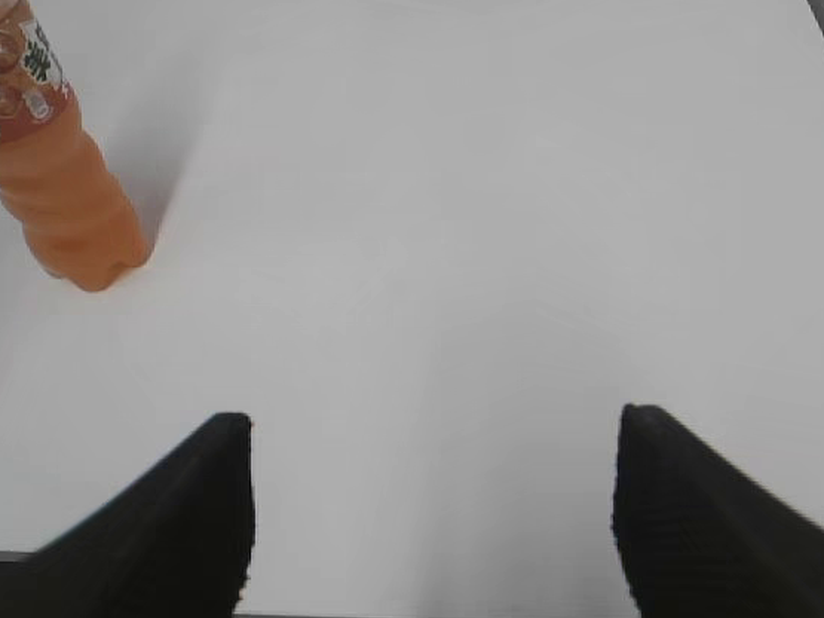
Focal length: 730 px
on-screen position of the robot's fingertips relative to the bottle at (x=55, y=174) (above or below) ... Below.
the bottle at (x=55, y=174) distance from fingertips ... 33.1 centimeters.
